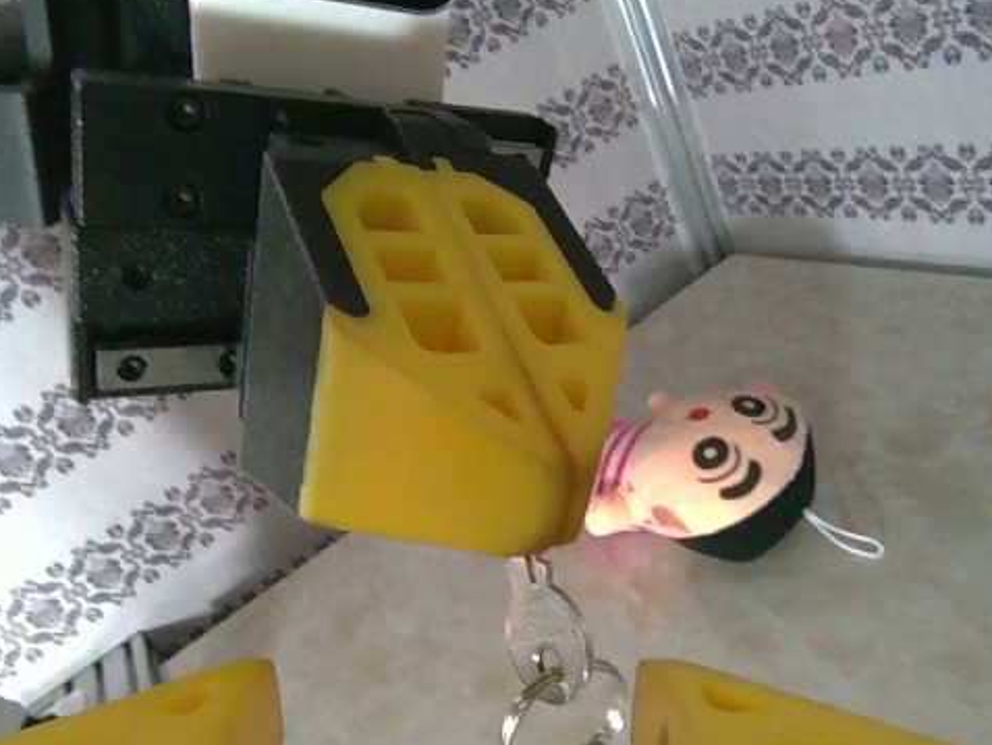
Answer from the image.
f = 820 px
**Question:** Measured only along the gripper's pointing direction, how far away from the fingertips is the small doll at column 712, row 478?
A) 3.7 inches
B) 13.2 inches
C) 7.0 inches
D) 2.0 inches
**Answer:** B) 13.2 inches

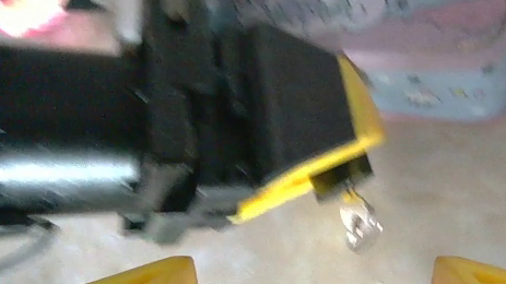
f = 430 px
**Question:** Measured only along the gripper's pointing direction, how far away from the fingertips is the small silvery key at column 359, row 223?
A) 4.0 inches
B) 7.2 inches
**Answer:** A) 4.0 inches

